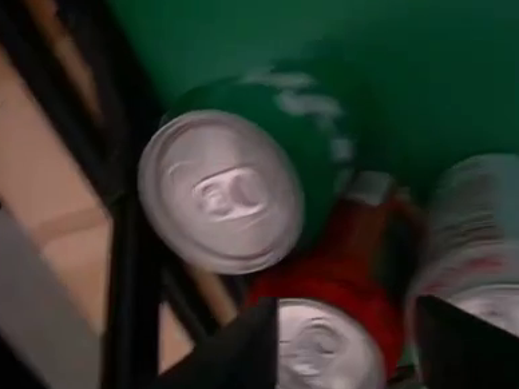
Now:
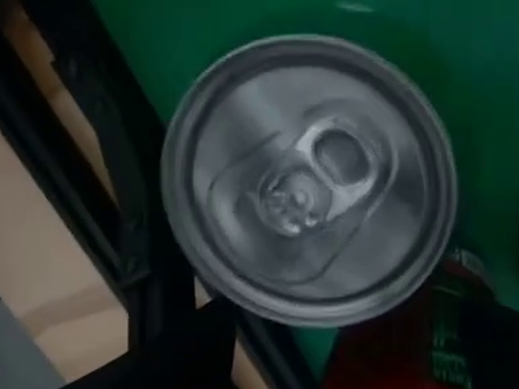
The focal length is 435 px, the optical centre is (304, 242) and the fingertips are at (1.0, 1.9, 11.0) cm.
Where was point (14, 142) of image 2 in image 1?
[22, 80]
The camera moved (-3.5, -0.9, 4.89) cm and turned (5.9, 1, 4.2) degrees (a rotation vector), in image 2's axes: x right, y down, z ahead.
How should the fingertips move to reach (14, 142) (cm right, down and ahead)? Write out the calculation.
Same point in image 1: (22, 80)
Lens distortion: small
With the camera's turn undone = (22, 80) rotated by (-5.9, -1, -4.2) degrees = (10, 148)
Shift in y = 148 - 142 = 6 px, too small to triangulate
Estimated depth ~ 21.9 cm
Right of the camera ~ -14.8 cm
Down from the camera ~ -5.1 cm
From the fingertips = (right, down, depth) - fingertips = (-14.8, -5.1, 21.9) - (1.0, 1.9, 11.0) = (-15.8, -7.0, 10.9) cm
Between the fingers? no
